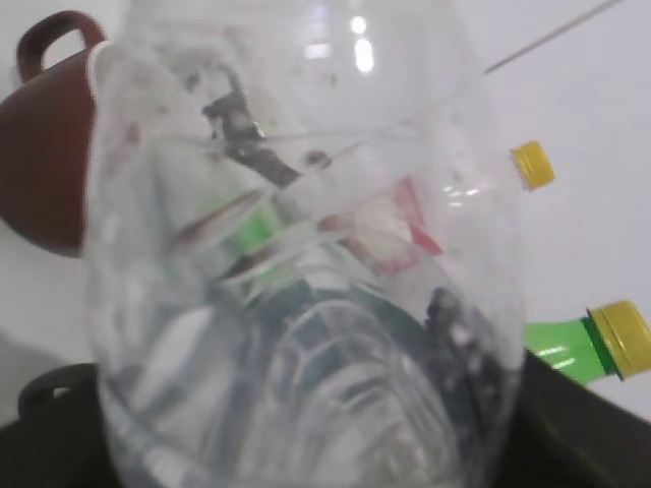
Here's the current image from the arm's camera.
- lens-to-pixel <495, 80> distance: 16.0 in
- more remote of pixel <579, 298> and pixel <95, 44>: pixel <579, 298>
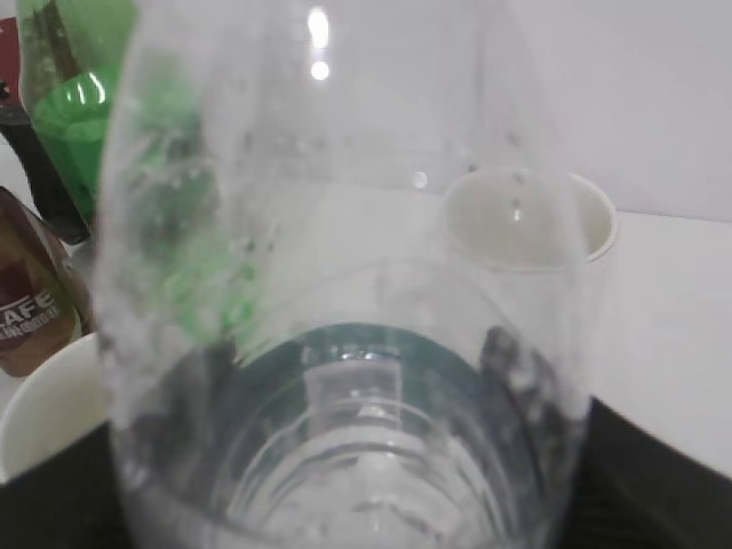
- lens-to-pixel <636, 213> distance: 14.8 in
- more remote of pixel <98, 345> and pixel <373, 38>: pixel <373, 38>
